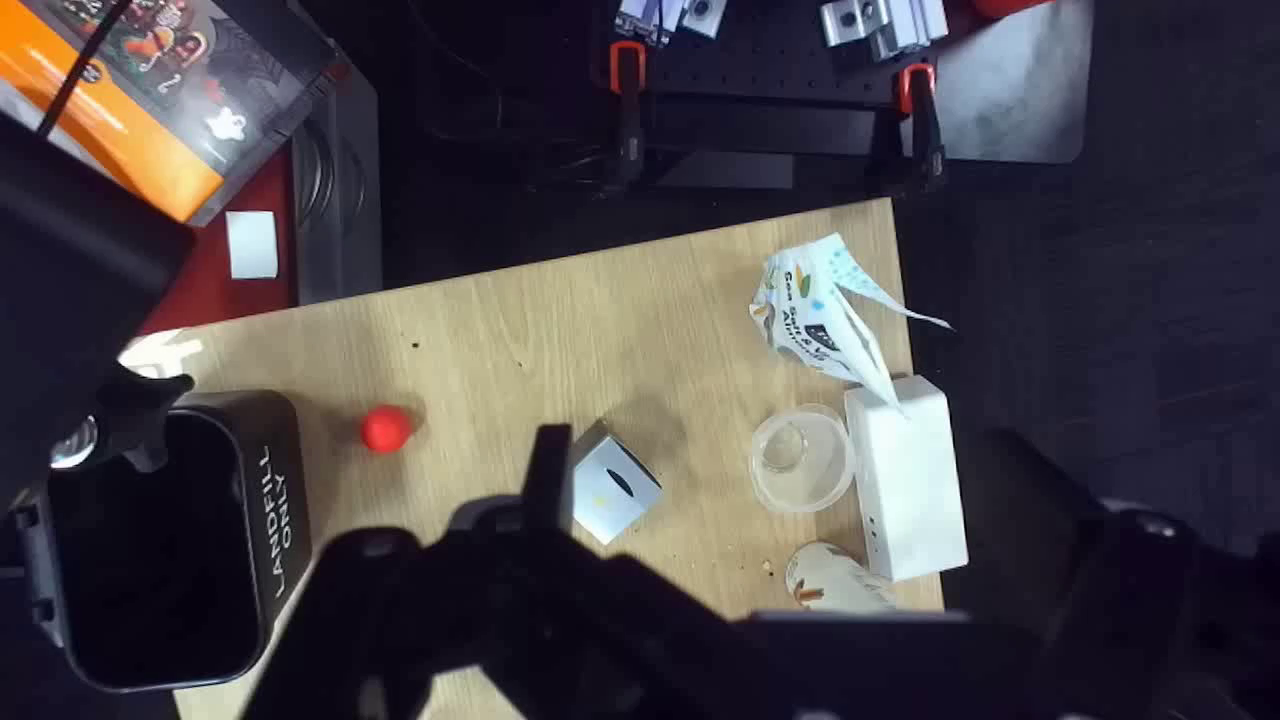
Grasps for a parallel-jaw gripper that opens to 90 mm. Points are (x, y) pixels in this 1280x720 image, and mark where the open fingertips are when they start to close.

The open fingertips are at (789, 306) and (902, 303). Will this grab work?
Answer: Yes

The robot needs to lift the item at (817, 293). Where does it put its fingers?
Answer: [[828, 391], [885, 322]]

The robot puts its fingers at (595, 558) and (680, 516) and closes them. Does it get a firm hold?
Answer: No

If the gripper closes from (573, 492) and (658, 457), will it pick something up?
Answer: Yes

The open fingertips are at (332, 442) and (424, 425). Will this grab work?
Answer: No

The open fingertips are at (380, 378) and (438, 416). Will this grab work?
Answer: No

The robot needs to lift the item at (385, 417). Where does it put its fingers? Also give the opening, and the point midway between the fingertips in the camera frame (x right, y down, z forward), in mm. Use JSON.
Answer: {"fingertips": [[361, 404], [419, 442]], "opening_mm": 58, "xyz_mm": [-215, 52, 635]}

